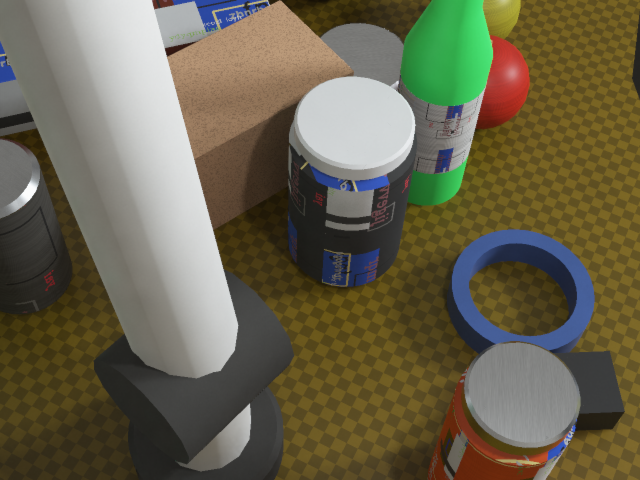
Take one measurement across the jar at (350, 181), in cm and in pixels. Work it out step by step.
Actual span ≈ 8.0 cm
Edges: (288, 180), (410, 183)
Apparent span = √((410 - 288)² + (183 - 180)²) = 122 px
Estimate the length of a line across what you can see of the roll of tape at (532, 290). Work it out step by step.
Actual span ≈ 10.3 cm
Edges: (448, 292), (593, 290)
Apparent span = √((593 - 448)² + (292 - 290)²) = 145 px
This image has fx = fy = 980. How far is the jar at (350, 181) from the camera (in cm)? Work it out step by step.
Depth = focal length · actual span / apparent span = 980 · 8.0 / 122 = 64.3 cm
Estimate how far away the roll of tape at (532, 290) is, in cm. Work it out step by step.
Depth = focal length · actual span / apparent span = 980 · 10.3 / 145 = 69.6 cm
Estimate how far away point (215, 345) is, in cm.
49.1
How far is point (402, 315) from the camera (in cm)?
70.3
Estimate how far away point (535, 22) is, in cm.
87.2
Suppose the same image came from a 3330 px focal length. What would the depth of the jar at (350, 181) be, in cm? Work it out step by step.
Depth = focal length · actual span / apparent span = 3330 · 8.0 / 122 = 218.4 cm
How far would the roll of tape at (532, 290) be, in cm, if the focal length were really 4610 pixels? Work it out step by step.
Depth = focal length · actual span / apparent span = 4610 · 10.3 / 145 = 327.5 cm
